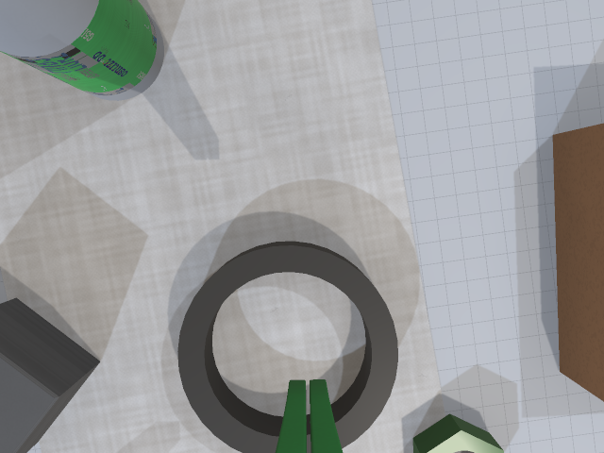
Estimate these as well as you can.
Can you see whether the cube seen at (35, 375) or pixel (443, 15) is farther from the camera?
Answer:
pixel (443, 15)
The cube seen at (35, 375) to pixel (174, 331), how far in m?
Answer:
0.067m
Tell me the distance from the viewpoint to pixel (269, 192). Give it in m.
Answer:
0.279m
